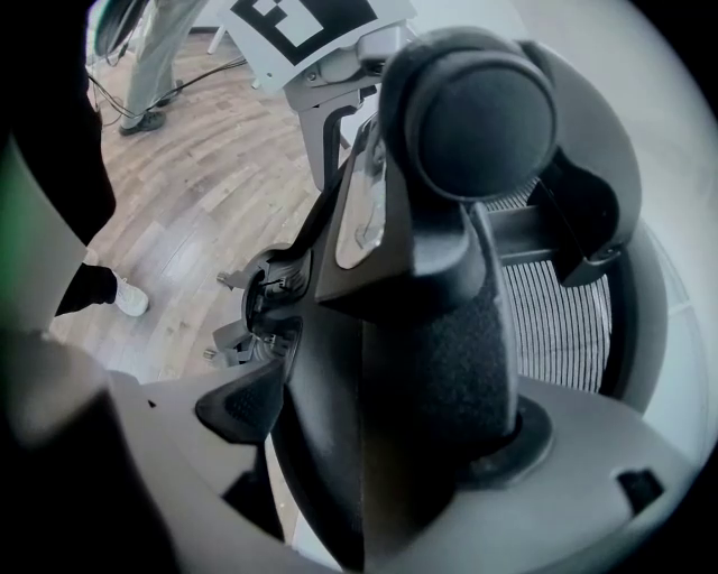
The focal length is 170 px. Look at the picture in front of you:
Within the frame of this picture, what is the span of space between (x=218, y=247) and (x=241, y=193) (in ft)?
1.217

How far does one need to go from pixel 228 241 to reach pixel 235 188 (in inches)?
13.43

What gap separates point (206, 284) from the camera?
0.654 metres

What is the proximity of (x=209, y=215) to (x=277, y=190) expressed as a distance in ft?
1.620

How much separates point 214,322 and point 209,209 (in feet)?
1.952

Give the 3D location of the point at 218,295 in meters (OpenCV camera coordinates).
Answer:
(-0.698, 0.056, 0.688)

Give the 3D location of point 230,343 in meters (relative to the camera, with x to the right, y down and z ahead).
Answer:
(-0.329, 0.152, 0.354)

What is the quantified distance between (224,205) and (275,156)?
0.597m

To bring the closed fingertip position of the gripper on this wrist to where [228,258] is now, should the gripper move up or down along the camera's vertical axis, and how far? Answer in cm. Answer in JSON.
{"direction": "up", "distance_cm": 18.8}

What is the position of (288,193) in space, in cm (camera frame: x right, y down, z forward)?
(-50.9, -65.2, 107.4)

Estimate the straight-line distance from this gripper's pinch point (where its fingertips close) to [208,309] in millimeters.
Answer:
897

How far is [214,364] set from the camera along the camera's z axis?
59.3 cm

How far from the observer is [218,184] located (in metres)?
0.709

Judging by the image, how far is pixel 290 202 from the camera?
107.4cm

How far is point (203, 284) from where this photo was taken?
64.2cm

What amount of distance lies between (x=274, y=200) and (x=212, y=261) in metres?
0.565

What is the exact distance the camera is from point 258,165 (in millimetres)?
907

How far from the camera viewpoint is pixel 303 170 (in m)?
1.204

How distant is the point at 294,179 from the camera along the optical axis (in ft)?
3.686

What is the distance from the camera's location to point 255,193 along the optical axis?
886 mm
